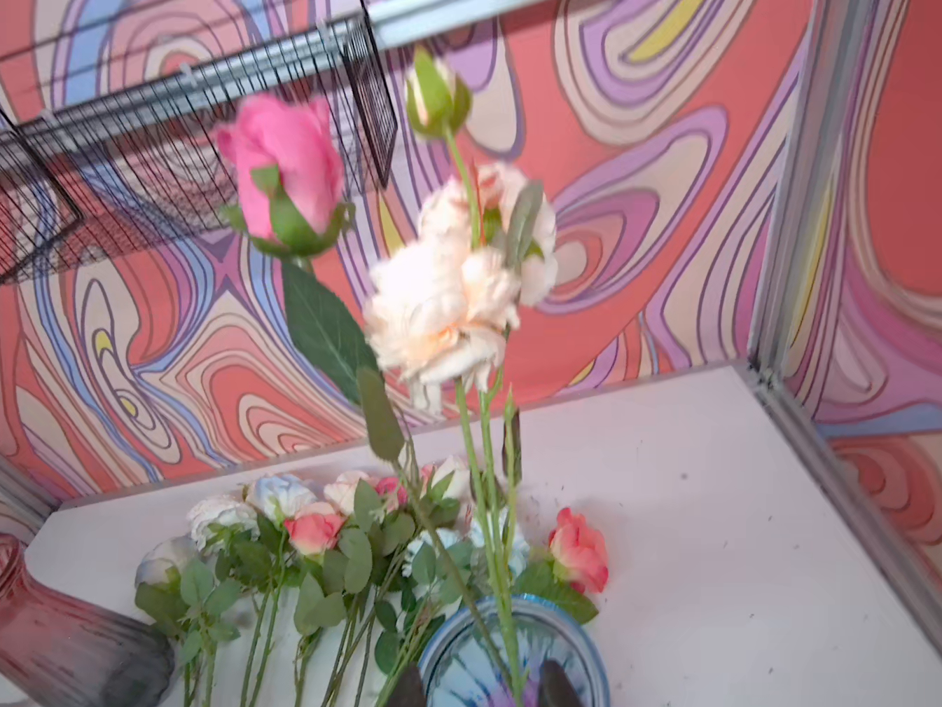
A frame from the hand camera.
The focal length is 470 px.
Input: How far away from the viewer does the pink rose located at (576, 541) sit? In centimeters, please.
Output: about 46.1 centimeters
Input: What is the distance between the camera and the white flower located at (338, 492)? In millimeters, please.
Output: about 597 millimeters
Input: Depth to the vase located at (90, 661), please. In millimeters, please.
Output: about 456 millimeters
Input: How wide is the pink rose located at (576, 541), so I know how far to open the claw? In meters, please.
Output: about 0.053 meters
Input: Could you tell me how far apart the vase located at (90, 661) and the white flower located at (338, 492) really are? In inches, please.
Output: about 11.0 inches
